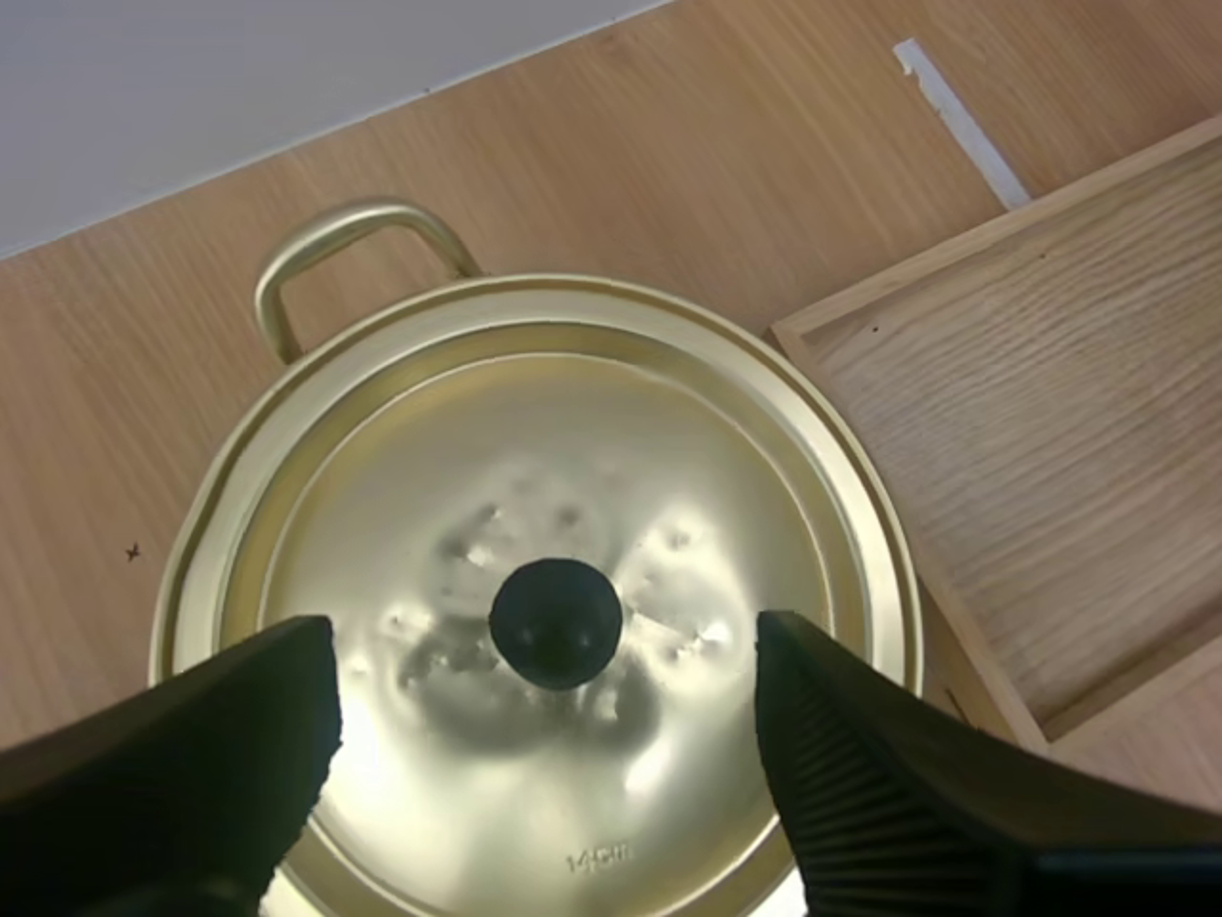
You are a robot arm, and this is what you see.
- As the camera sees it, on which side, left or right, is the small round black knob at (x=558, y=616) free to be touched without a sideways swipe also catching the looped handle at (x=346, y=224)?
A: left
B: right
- B: right
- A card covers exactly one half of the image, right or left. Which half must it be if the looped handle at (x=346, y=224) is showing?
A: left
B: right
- B: right
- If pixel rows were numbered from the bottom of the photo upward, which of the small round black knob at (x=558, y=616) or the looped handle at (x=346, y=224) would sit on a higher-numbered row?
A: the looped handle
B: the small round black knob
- A: the looped handle
